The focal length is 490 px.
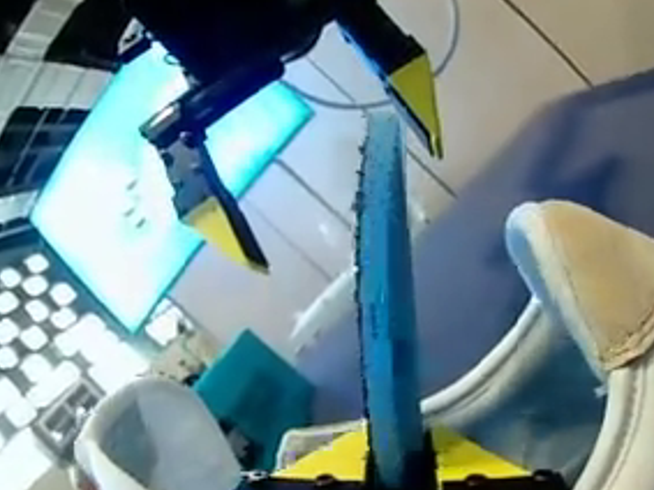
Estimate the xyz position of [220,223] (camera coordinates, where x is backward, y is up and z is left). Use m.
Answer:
(-0.202, 0.009, 0.045)

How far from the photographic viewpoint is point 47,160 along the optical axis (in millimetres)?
6099

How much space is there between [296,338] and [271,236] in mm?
620

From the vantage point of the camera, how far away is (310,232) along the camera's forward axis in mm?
2363

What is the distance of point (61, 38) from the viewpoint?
4.735 metres

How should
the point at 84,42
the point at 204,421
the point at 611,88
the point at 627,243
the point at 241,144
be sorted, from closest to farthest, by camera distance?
the point at 627,243
the point at 204,421
the point at 611,88
the point at 241,144
the point at 84,42

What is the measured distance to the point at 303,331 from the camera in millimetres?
1973

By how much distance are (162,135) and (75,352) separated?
6.662m

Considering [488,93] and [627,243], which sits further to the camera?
[488,93]

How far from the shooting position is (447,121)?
2075 millimetres

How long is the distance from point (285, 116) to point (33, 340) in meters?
5.836

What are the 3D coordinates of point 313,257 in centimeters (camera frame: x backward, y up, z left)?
(-239.2, -6.2, 6.9)

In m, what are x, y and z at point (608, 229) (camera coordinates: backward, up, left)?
(-0.089, 0.003, -0.058)

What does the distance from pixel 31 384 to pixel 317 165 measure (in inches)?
205.13

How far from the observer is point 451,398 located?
0.478ft

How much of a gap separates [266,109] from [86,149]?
27.27 inches

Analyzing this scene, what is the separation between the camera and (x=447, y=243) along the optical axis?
72.0cm

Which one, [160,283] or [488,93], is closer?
[160,283]

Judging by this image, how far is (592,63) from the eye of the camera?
186.2 centimetres

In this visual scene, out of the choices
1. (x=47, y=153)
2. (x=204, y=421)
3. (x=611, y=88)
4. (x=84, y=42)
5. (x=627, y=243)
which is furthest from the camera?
(x=47, y=153)

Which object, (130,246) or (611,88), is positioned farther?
(130,246)

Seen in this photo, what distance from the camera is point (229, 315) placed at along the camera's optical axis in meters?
2.516

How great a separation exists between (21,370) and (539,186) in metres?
6.517
